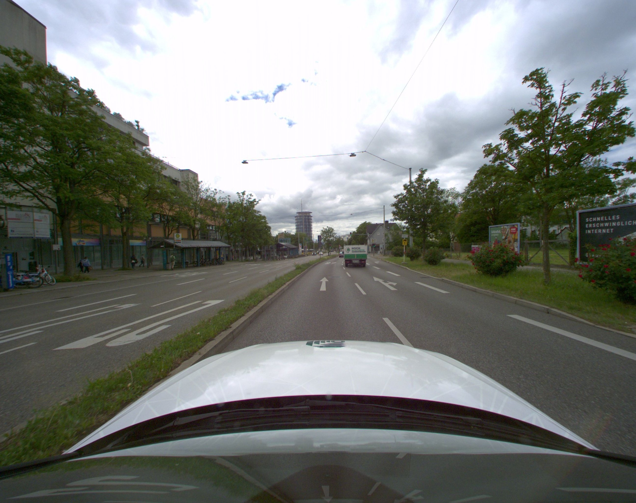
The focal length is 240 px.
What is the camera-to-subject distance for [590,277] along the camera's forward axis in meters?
5.94

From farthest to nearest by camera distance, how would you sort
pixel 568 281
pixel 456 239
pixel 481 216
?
1. pixel 456 239
2. pixel 481 216
3. pixel 568 281

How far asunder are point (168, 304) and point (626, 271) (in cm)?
1205

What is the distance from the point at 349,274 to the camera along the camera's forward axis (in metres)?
15.6

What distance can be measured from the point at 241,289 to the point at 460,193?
57498 mm

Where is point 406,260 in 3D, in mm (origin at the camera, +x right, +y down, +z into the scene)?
(9670, 1231, 27271)

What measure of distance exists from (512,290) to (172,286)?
15306 mm

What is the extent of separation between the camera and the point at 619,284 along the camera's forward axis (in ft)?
17.9

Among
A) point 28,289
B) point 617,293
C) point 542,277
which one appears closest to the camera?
point 617,293

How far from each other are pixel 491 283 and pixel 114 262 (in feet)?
128

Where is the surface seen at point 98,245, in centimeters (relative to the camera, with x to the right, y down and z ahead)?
(-2420, -53, 2571)

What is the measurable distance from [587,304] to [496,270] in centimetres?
566

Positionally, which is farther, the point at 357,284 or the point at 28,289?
the point at 28,289

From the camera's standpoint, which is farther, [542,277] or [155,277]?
[155,277]

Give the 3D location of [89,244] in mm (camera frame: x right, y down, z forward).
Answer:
(-24179, -524, 24684)

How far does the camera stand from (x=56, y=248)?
21.4 metres

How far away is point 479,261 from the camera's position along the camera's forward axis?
434 inches

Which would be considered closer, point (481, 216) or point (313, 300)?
point (313, 300)

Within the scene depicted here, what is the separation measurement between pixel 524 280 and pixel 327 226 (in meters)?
49.9

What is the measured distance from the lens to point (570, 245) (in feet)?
43.4

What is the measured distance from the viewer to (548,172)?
7.99m

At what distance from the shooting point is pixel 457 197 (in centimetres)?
5399

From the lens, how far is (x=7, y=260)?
38.6 feet
